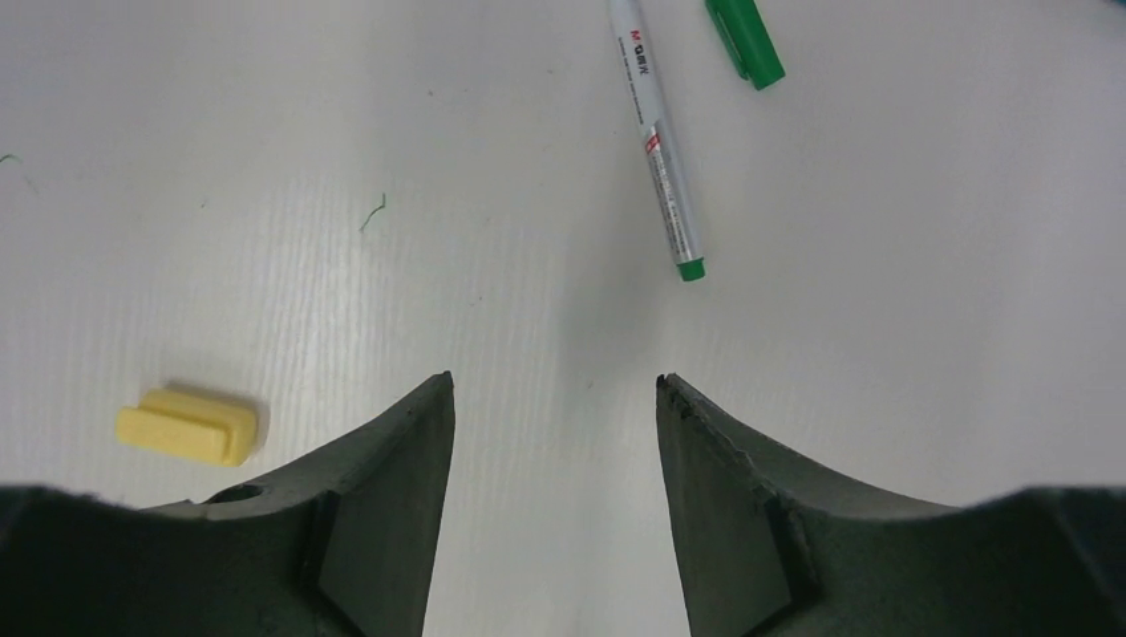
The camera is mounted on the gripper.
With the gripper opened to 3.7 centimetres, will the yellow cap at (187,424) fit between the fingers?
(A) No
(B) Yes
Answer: (B)
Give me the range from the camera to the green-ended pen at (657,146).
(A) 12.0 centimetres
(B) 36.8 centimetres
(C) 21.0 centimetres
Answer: (C)
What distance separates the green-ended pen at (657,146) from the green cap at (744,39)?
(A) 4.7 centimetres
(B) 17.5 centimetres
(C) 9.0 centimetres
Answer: (A)
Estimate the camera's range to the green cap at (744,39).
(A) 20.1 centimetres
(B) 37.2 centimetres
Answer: (A)
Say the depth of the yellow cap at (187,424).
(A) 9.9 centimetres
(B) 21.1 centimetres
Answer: (B)
